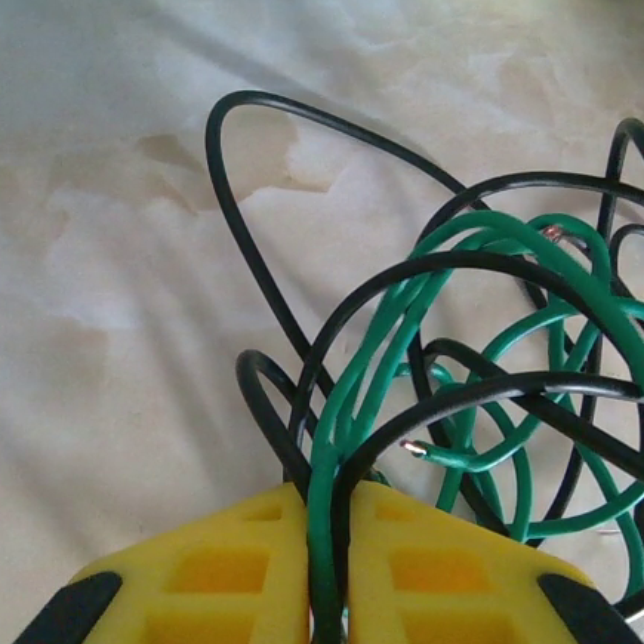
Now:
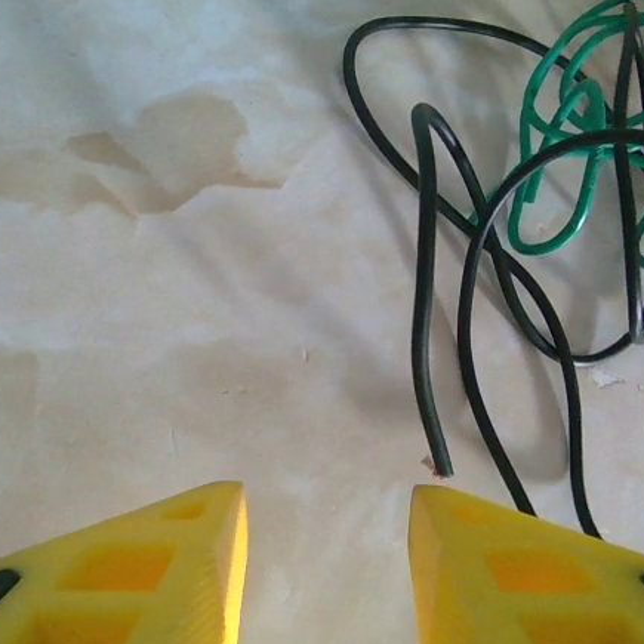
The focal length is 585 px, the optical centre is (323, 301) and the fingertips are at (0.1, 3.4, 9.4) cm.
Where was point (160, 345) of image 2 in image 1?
[215, 329]
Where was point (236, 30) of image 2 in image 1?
[289, 46]
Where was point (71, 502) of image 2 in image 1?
[134, 466]
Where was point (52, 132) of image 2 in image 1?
[125, 133]
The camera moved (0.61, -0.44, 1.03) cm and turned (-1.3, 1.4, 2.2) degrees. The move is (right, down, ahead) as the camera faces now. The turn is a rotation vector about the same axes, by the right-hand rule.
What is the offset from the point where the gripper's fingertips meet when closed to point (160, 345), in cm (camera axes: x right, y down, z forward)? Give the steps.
Same point in image 1: (215, 329)
Lens distortion: small
Without the rotation = (215, 329) rotated by (1.3, -1.4, -2.2) degrees = (201, 320)
Shift in x = 201 − 160 = 41 px
Pixels from centre = 201 − 323 = -122 px
Depth = (focal length × move right − pixels from centre × move ahead) ÷ shift = (585 × 0.61 − (-122) × 1.03) ÷ 41 = (356.85 − (-125.66)) ÷ 41 = 482.51 ÷ 41 = 11.8 cm
Right of the camera = (x − centre x) × depth ÷ focal length = (160 − 323) × 11.8 ÷ 585 = -3.3 cm
Down from the camera = (y − centre y) × depth ÷ focal length = (345 − 301) × 11.8 ÷ 585 = 0.9 cm
From the fingertips = (right, down, depth) − fingertips = (-3.3, 0.9, 11.8) − (0.1, 3.4, 9.4) = (-3.4, -2.5, 2.4) cm
Between the fingers? no
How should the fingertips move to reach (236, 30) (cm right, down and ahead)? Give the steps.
Same point in image 1: (289, 46)
Lens distortion: small
Without the rotation = (289, 46) rotated by (1.3, -1.4, -2.2) degrees = (264, 31)
Shift in x = 264 − 236 = 28 px
Pixels from centre = 264 − 323 = -59 px
Depth = (focal length × move right − pixels from centre × move ahead) ÷ shift = (585 × 0.61 − (-59) × 1.03) ÷ 28 = (356.85 − (-60.77)) ÷ 28 = 417.62 ÷ 28 = 14.9 cm
Right of the camera = (x − centre x) × depth ÷ focal length = (236 − 323) × 14.9 ÷ 585 = -2.2 cm
Down from the camera = (y − centre y) × depth ÷ focal length = (30 − 301) × 14.9 ÷ 585 = -6.9 cm
From the fingertips = (right, down, depth) − fingertips = (-2.2, -6.9, 14.9) − (0.1, 3.4, 9.4) = (-2.3, -10.3, 5.5) cm
Between the fingers? no
